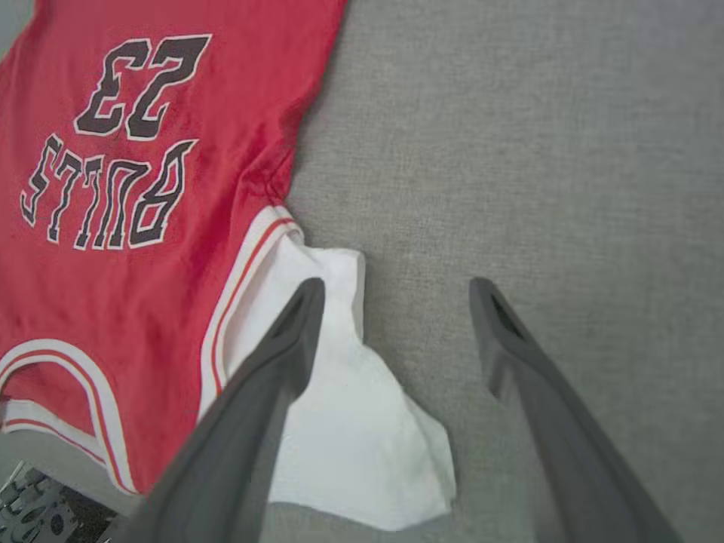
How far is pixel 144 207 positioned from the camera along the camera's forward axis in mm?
230

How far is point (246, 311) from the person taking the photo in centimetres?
19.6

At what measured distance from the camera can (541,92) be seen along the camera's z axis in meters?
0.166

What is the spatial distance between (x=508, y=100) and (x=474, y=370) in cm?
12.8

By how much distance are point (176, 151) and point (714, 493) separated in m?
0.307

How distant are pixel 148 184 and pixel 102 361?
10.9cm

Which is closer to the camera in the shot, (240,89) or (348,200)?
(348,200)

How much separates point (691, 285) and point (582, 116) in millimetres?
87

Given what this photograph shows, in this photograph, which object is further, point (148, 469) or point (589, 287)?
point (148, 469)

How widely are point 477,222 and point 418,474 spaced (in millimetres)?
115

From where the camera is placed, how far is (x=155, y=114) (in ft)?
0.796

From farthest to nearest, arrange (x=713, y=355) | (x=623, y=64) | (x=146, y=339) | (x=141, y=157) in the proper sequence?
(x=141, y=157), (x=146, y=339), (x=623, y=64), (x=713, y=355)

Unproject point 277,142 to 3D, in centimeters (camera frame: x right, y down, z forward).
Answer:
(-4.5, -6.9, 19.8)

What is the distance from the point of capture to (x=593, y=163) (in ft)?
0.503

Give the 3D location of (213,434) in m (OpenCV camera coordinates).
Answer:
(-0.025, 0.028, 0.065)

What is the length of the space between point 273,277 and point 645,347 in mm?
169

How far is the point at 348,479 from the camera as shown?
16.9 cm

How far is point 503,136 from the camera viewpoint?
16.8 cm

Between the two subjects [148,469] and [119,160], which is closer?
[148,469]

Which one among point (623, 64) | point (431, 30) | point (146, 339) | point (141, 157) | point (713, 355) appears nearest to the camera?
point (713, 355)

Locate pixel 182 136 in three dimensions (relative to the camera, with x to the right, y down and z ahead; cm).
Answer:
(-10.9, -8.2, 23.0)

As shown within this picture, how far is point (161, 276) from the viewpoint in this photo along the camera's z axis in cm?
21.7

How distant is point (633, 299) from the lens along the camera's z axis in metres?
0.140
